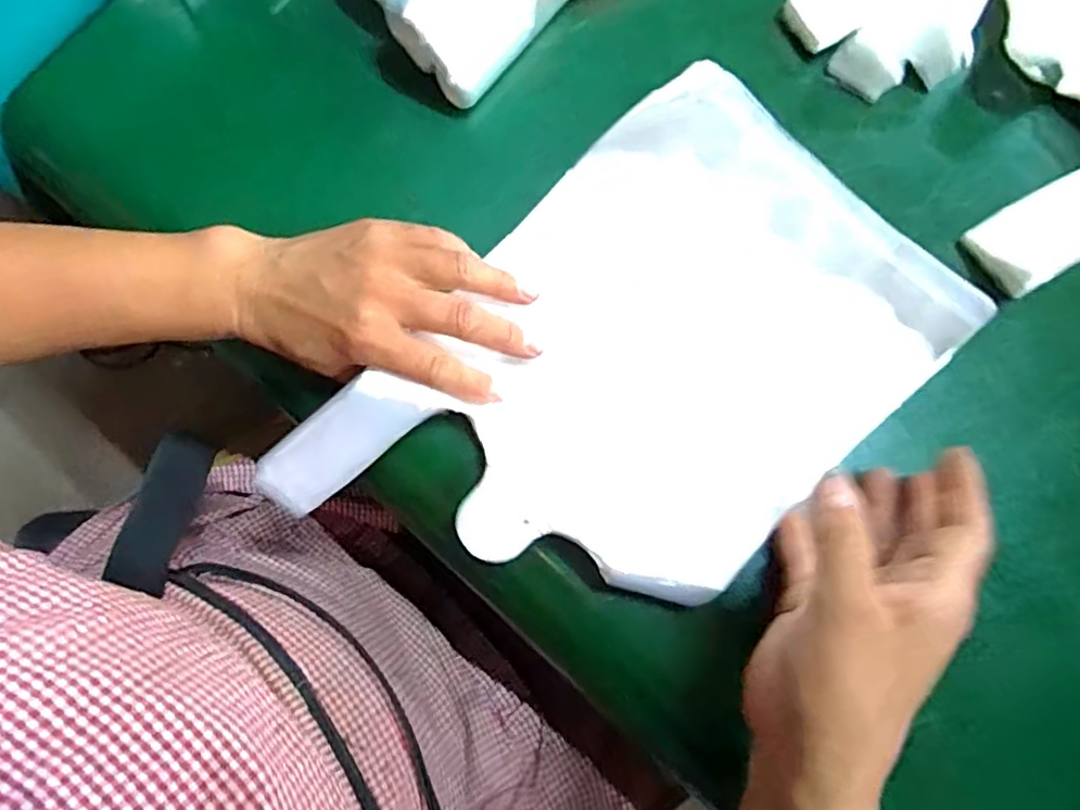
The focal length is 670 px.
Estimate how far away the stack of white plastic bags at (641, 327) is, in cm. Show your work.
Endpoints: (296, 512), (734, 74)
Real size ≈ 31.4 cm
Size in the image = √((734 - 296)² + (512 - 74)²) = 619 px
Distance = focal length × real size / size in the image = 670 × 31.4 / 619 = 34.0 cm
